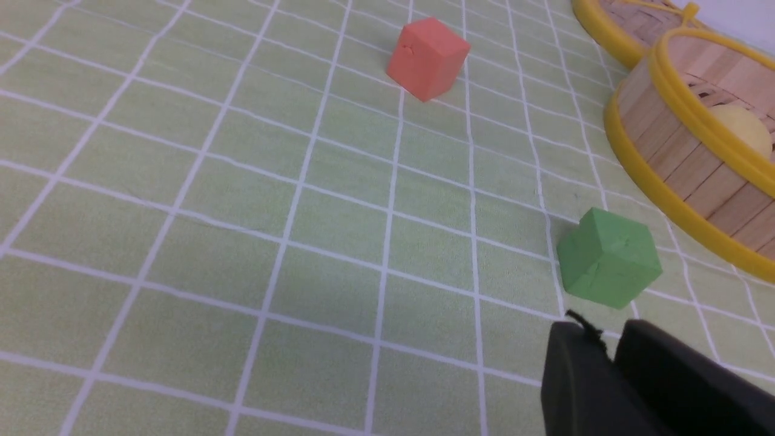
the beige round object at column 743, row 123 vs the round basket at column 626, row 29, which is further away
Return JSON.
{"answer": "round basket"}
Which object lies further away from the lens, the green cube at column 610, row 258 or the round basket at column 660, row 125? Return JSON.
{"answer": "round basket"}
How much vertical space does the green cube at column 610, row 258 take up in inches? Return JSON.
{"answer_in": 1.3}
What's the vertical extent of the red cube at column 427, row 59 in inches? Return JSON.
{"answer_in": 1.4}
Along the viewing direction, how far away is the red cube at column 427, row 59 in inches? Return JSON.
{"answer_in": 13.7}
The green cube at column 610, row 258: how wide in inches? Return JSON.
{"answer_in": 2.1}
